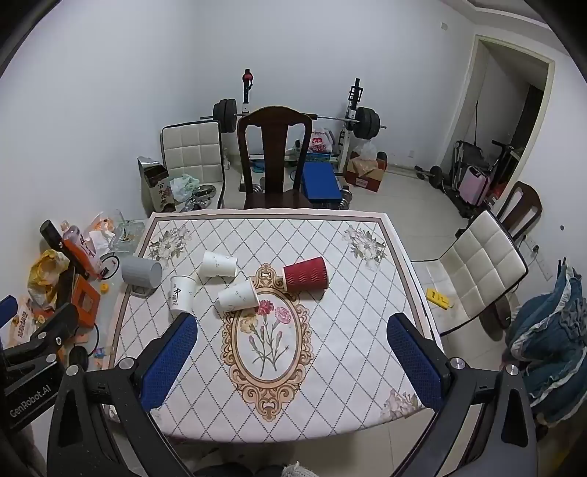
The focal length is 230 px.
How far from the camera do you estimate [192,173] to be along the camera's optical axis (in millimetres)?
1368

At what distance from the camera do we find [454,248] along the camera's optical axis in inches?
38.93

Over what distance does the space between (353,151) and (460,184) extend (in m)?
1.524

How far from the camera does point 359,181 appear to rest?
223.8 centimetres

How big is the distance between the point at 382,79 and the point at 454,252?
1.934 m

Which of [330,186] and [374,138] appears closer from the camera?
[330,186]

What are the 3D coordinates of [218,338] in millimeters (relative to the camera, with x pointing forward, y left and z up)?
(481, 179, -236)

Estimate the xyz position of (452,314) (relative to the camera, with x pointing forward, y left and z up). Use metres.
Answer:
(0.869, -0.785, -0.363)

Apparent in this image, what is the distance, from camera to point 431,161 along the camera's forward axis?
2629mm

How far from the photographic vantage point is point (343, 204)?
1.932 metres

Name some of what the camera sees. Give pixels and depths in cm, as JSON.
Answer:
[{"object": "red ribbed cup", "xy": [305, 274], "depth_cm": 54.8}, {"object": "table", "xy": [330, 385], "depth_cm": 42.5}]

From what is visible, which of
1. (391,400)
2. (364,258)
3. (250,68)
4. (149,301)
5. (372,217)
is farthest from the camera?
(250,68)

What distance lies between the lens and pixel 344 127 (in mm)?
2052

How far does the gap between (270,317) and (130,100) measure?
3.923 feet

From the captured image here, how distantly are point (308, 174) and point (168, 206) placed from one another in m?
1.148

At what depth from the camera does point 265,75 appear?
1.742 meters

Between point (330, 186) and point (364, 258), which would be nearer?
point (364, 258)

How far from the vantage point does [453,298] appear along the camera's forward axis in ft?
3.053
